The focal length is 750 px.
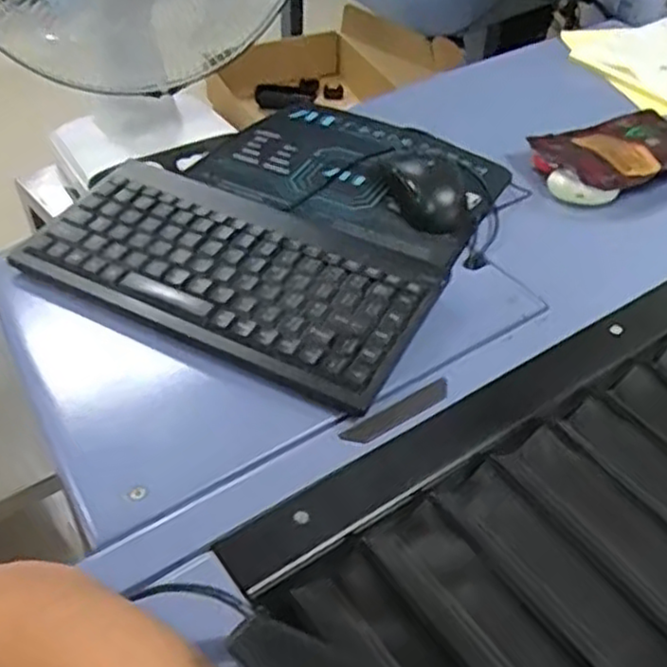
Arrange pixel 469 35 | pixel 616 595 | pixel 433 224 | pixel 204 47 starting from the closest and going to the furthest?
pixel 616 595 → pixel 433 224 → pixel 204 47 → pixel 469 35

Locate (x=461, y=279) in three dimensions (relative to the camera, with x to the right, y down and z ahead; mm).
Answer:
(102, -43, 592)

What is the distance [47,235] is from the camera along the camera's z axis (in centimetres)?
56.7

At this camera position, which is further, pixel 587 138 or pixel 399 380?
pixel 587 138

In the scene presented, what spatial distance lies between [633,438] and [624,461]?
0.82 inches

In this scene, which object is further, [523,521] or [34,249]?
[34,249]

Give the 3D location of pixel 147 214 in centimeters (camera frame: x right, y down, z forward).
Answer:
(-14.5, -9.2, 58.0)

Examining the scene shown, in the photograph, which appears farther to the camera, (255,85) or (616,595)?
(255,85)

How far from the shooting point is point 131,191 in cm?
59.5

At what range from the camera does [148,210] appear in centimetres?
58.2

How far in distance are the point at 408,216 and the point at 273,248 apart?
13.8 cm

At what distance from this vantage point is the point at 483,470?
1.516 ft

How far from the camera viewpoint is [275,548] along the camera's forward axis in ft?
1.35

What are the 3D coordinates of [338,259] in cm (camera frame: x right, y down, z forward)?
(0.4, -5.5, 55.1)

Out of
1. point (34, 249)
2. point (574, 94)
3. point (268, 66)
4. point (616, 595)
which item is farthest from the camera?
point (268, 66)

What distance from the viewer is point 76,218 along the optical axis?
57.6 cm

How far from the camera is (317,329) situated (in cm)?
50.3

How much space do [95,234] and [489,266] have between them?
30.8cm

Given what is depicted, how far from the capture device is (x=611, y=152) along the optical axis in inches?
28.71

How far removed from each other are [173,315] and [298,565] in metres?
0.19

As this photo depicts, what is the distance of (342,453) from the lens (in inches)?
17.96

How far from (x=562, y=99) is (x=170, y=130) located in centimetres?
59.1

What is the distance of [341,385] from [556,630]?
18.7cm
